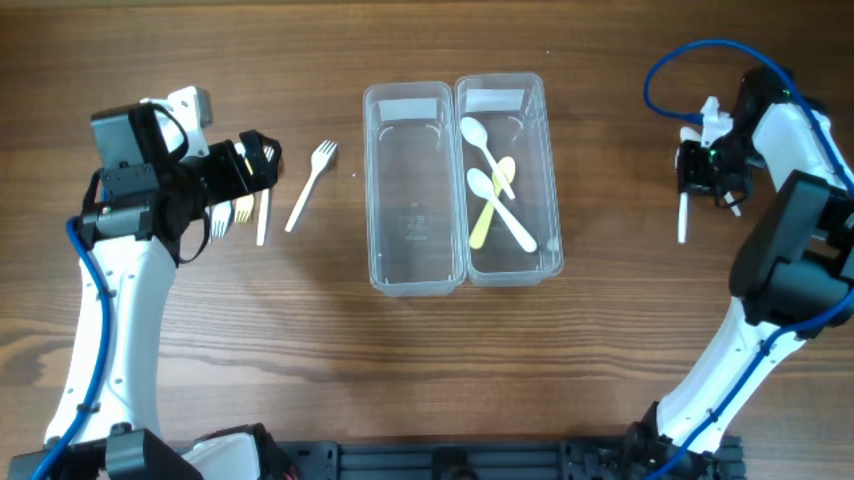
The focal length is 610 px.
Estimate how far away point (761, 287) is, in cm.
53.9
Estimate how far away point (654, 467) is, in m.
0.69
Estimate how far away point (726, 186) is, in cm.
85.9
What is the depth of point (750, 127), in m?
0.71
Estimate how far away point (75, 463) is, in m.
0.42
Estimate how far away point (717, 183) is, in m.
0.85
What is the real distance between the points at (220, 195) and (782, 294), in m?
0.58
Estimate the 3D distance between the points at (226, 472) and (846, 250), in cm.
62.2
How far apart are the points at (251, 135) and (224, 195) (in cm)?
7.5
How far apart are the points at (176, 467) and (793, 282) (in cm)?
52.3
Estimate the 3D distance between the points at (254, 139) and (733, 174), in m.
0.62
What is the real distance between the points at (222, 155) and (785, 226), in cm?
56.3
